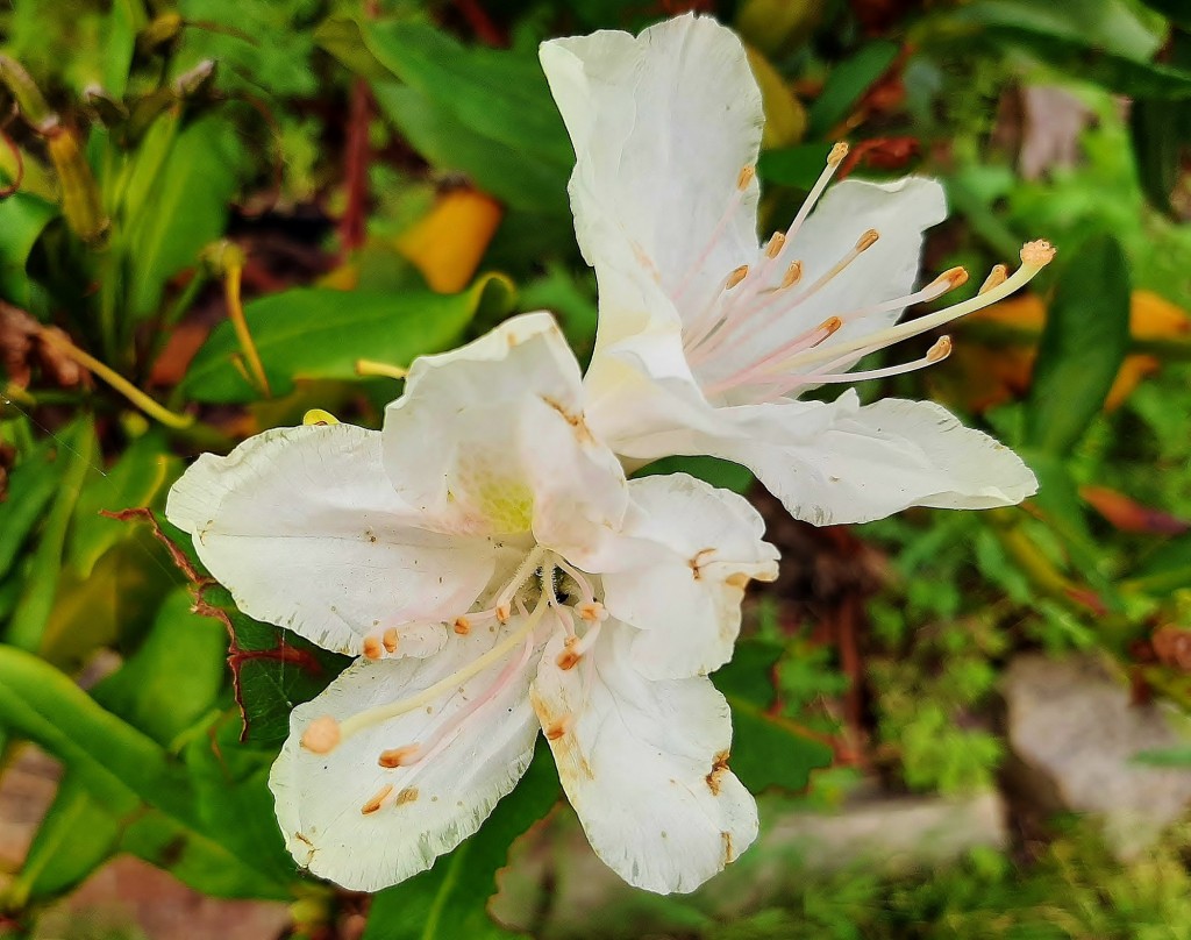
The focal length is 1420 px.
closer to camera (the white petal at <874, 460> vs the gray rock at <753, 882>) ... white petal
camera-to-stamen at <936, 318> distance (cm) ... 14
depth of the white flower at <491, 620> (cm) ... 14
the broad green leaf at <339, 334> depth estimate (cm) ... 18
